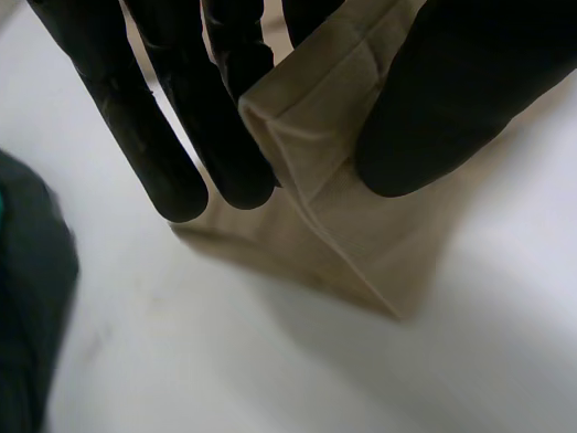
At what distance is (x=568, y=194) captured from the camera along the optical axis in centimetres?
18.1

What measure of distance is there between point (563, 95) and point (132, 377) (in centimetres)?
26.6

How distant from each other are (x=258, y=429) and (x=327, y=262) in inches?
3.31

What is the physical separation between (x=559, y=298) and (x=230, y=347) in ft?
0.501

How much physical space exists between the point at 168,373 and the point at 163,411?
1.9 centimetres

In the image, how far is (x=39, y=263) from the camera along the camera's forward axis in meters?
0.292

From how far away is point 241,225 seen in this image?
250mm

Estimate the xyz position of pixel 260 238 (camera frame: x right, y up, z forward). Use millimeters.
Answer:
(-15, -12, 240)

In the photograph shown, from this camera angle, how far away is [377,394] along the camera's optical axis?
0.603 feet

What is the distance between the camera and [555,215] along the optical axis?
0.592 ft

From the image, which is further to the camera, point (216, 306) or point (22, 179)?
point (22, 179)

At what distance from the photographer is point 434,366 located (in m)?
0.178

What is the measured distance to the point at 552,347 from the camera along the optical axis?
163mm

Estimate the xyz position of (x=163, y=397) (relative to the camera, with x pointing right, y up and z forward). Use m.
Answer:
(-0.066, -0.096, 0.231)

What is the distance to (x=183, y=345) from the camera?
0.239 meters

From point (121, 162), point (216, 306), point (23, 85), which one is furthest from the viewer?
point (23, 85)

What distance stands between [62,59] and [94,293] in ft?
1.048

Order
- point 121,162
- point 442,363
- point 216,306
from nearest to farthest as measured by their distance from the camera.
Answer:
point 442,363 → point 216,306 → point 121,162

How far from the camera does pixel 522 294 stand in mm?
174

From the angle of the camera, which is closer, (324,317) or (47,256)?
(324,317)

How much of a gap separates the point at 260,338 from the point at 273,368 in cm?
1.6

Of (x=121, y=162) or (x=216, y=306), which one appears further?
(x=121, y=162)

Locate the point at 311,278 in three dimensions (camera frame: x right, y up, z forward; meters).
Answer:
(0.012, -0.031, 0.217)
